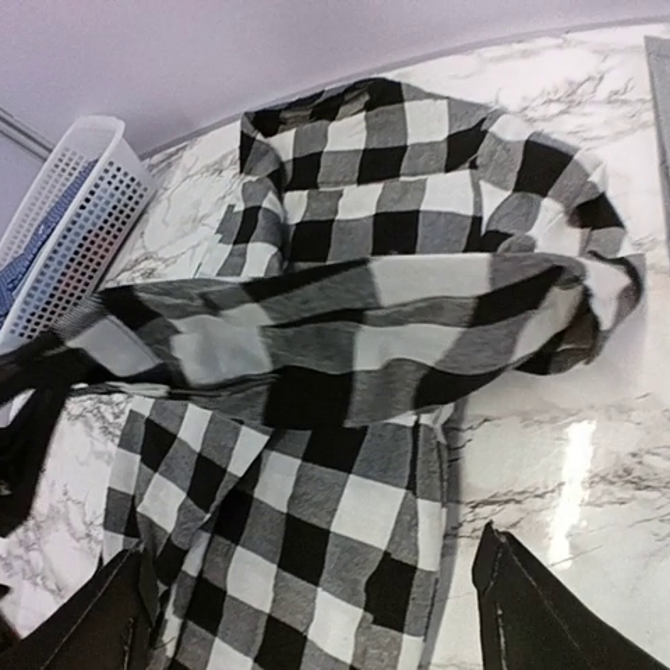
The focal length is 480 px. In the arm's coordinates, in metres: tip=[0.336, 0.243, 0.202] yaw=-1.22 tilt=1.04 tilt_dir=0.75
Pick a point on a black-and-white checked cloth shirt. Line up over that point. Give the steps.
Black-and-white checked cloth shirt: pixel (374, 240)
Going straight down, the gripper lands at: (494, 549)
Offset right in the picture ≈ -0.056 m
Offset up in the picture ≈ 0.228 m
Picture right, in the arm's axes = (cos(yaw), sin(yaw)) = (cos(-1.22), sin(-1.22)) = (0.344, -0.939)
Picture up, in the arm's axes = (-sin(yaw), cos(yaw)) = (0.939, 0.344)
Move = offset right × picture right + offset up × picture up = -0.056 × (0.344, -0.939) + 0.228 × (0.939, 0.344) = (0.195, 0.131) m
Target = tip + move = (0.336, 0.243) + (0.195, 0.131) = (0.531, 0.374) m
Distance to move = √(0.195² + 0.131²) = 0.235 m
Already lined up (within 0.02 m)? 0.235 ≥ 0.02, so no
